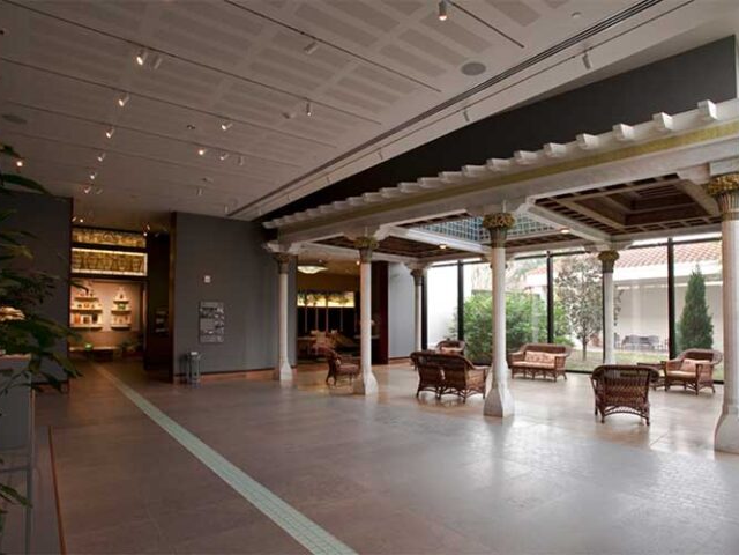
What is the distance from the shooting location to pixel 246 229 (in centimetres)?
1296

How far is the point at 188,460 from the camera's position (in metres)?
5.36

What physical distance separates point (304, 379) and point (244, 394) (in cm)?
261

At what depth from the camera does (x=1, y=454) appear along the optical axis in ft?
17.8

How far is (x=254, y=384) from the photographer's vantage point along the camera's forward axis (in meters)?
11.5

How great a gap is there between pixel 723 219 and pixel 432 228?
21.7ft

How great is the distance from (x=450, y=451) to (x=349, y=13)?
4573mm

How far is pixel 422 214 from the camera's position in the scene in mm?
8999

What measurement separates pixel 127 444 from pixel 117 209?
7.46 metres

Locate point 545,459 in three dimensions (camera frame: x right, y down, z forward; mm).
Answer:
(1890, 1950, 5252)

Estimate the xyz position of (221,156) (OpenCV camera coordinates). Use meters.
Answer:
(-2.32, -1.89, 7.89)

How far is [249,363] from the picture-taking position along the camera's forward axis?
12.7 meters

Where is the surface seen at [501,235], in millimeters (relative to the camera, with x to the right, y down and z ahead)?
(2101, -668, 7800)

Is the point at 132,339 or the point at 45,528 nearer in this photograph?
the point at 45,528

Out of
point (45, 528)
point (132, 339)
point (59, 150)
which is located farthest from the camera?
point (132, 339)

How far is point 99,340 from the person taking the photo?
18.7m

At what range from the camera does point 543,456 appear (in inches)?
212

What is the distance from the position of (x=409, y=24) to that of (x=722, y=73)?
4.17m

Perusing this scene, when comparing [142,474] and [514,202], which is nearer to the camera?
[142,474]

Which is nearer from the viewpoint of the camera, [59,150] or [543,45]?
[543,45]

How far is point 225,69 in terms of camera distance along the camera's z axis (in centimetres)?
521

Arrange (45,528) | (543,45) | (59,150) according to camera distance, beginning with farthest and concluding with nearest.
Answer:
(59,150) > (543,45) > (45,528)

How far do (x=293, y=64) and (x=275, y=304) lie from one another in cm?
894
